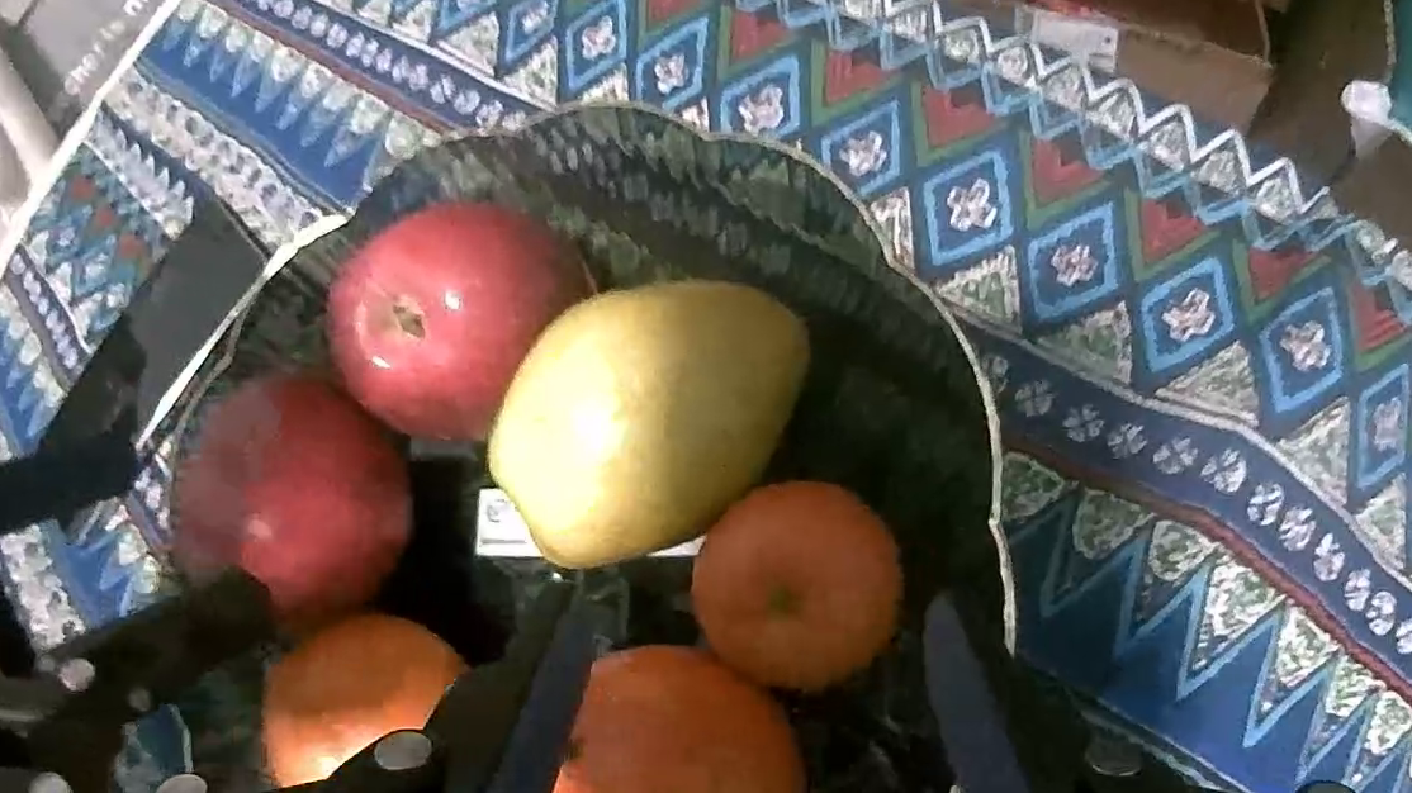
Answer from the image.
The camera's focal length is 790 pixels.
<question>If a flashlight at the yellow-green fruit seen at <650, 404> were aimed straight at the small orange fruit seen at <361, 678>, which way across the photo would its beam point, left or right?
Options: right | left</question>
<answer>left</answer>
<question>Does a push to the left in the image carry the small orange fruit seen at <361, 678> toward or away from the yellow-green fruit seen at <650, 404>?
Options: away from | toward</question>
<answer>away from</answer>
